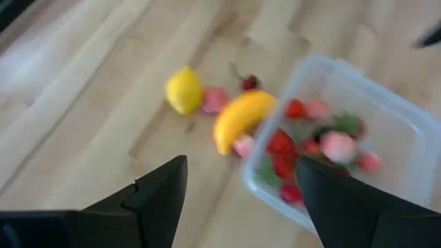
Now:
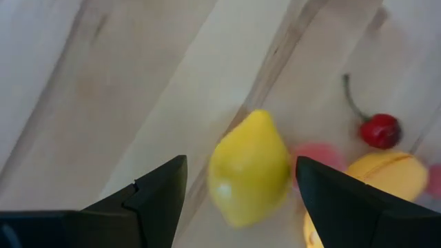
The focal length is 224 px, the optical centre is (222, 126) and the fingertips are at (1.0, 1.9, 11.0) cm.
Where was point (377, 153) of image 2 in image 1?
[250, 93]
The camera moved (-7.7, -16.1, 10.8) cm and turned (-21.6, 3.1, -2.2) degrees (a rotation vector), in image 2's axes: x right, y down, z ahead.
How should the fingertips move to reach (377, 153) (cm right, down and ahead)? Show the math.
Match in image 1: (250, 93)
Lens distortion: small
Corrected for the turn = (250, 93) rotated by (21.6, -3.1, 2.2) degrees = (244, -2)
Shift in y = -2 - 153 = -155 px
Pixels from centre = -2 - 126 = -128 px
Depth = (focal length × move down - pixels from centre × move ahead) / shift = (224 × (-16.1) - (-128) × 10.8) / (-155) = (-3606.4 - (-1382.4)) / (-155) = -2224 / (-155) = 14.3 cm
Right of the camera = (x - centre x) × depth / focal length = (377 - 222) × 14.3 / 224 = 9.9 cm
Down from the camera = (y - centre y) × depth / focal length = (153 - 126) × 14.3 / 224 = 1.7 cm
Offset = (right, down, depth) - fingertips = (9.9, 1.7, 14.3) - (1.0, 1.9, 11.0) = (8.9, -0.2, 3.3) cm
Would closing now pinch that exact spot? no
